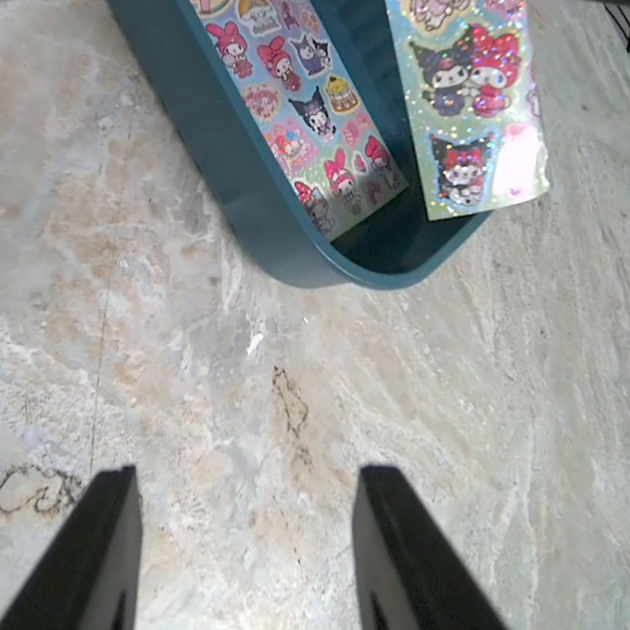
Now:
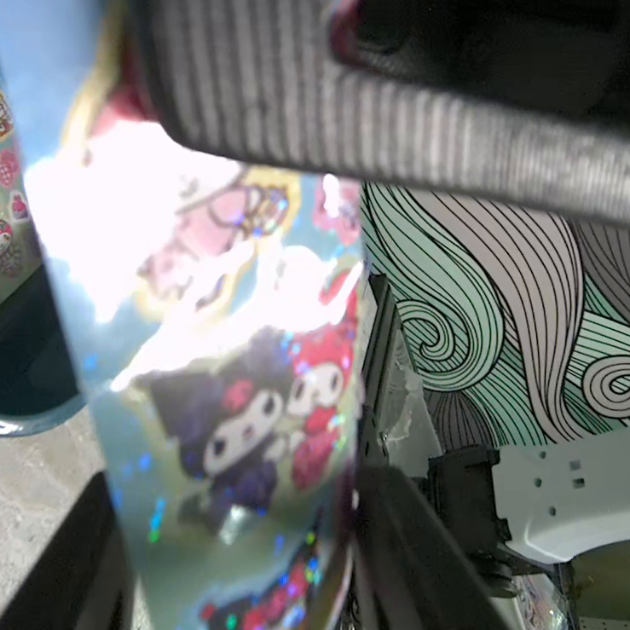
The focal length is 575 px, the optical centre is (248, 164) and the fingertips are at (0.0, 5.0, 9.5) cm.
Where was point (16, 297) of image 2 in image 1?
[360, 227]
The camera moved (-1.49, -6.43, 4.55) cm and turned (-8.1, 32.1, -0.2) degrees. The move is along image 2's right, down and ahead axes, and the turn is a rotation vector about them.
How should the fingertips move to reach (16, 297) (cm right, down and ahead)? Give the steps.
Same point in image 1: (360, 227)
Lens distortion: small
With the camera's turn undone = (360, 227) rotated by (8.1, -32.1, 0.2) degrees = (26, 144)
Shift in y = 144 - 297 = -153 px
Pixels from centre = 144 - 164 = -20 px
Depth = (focal length · move down - pixels from centre · move ahead) / shift = (575 · (-6.43) - (-20) · 4.55) / (-153) = (-3697.25 - (-91)) / (-153) = -3606.25 / (-153) = 23.6 cm
Right of the camera ≈ -9.5 cm
Down from the camera ≈ 5.1 cm
Offset = (right, down, depth) - fingertips = (-9.5, 5.1, 23.6) - (0.0, 5.0, 9.5) = (-9.5, 0.1, 14.1) cm
Is that point where the fingertips would close? no
